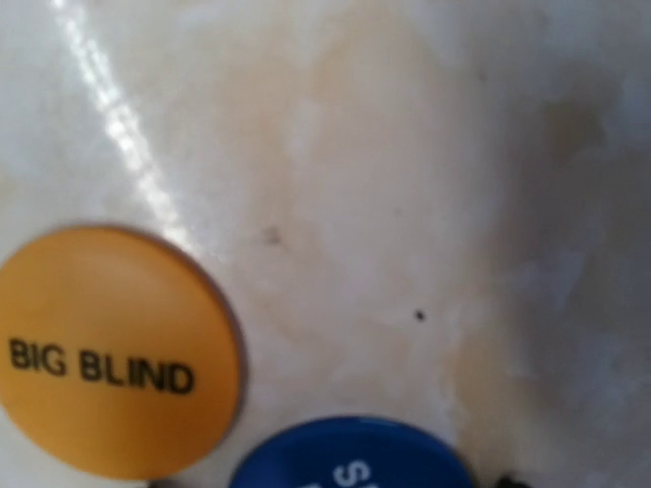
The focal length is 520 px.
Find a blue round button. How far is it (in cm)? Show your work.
Position in the image: (344, 451)
Endpoints: (253, 452), (453, 452)
Size in pixels = 453 - 253 = 200 px
Actual size ~ 3.6 cm
Depth = focal length * actual size / size in pixels = 520 * 3.6 / 200 = 9.4 cm
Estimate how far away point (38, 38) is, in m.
0.073
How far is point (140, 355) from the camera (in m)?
0.083
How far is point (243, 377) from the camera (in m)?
0.087
